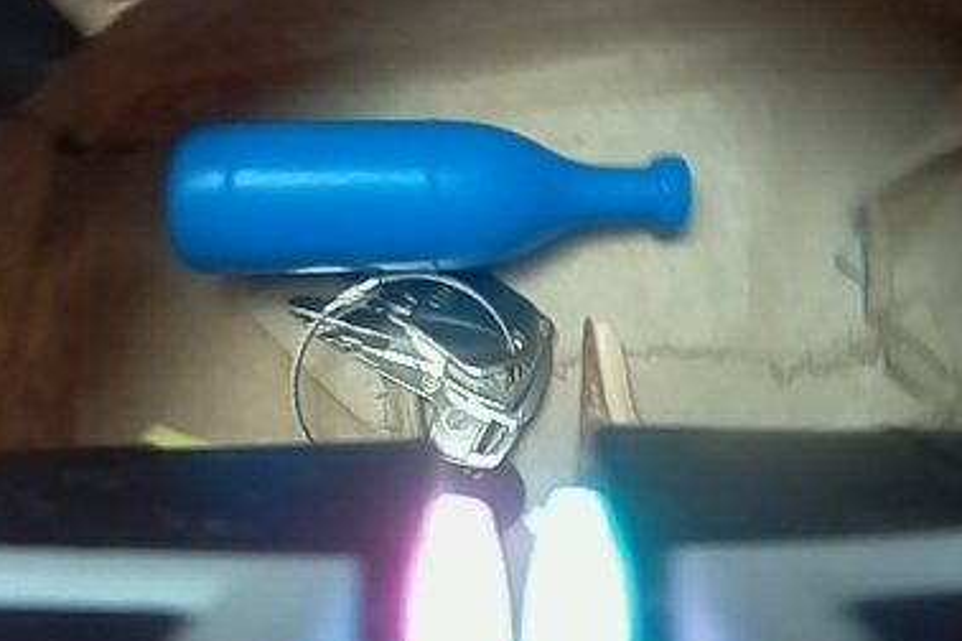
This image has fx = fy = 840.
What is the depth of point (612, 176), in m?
0.19
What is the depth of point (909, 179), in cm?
18.5
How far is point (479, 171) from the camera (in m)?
0.18
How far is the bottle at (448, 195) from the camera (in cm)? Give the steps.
Actual size ≈ 11.3 cm
Edge pixels: (168, 200), (690, 191)
Size in the image = √((690 - 168)² + (200 - 191)²) = 522 px
Distance = focal length × actual size / size in the image = 840 × 11.3 / 522 = 18.2 cm
